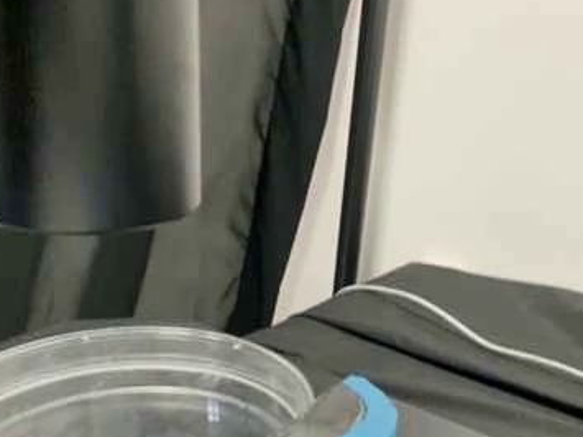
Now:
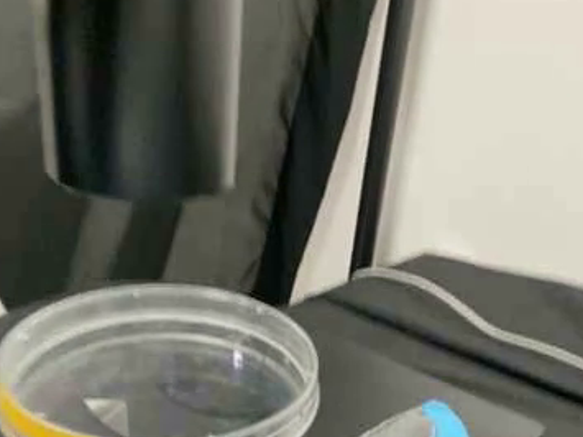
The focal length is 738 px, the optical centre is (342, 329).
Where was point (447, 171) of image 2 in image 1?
[430, 176]
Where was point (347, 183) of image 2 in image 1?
[327, 192]
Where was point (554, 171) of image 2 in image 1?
[541, 171]
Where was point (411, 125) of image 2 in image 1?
[390, 130]
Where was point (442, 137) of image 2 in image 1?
[423, 141]
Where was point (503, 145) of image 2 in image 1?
[487, 146]
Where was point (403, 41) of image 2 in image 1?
[378, 44]
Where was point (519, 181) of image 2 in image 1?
[505, 183]
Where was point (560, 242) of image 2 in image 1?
[551, 244]
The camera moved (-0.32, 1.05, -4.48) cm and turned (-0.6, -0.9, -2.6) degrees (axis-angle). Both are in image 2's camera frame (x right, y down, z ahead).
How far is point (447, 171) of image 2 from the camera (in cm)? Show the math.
In image 1: (430, 176)
Lens distortion: small
Corrected for the turn = (430, 176) rotated by (0.6, 0.9, 2.6) degrees = (449, 172)
Parallax in x = 449 − 447 = 2 px, too small to triangulate
Depth ≈ 110.0 cm
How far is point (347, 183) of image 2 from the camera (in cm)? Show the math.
In image 1: (327, 192)
Lens distortion: small
Corrected for the turn = (327, 192) rotated by (0.6, 0.9, 2.6) degrees = (345, 184)
Parallax in x = 345 − 347 = -2 px, too small to triangulate
Depth ≈ 117.5 cm
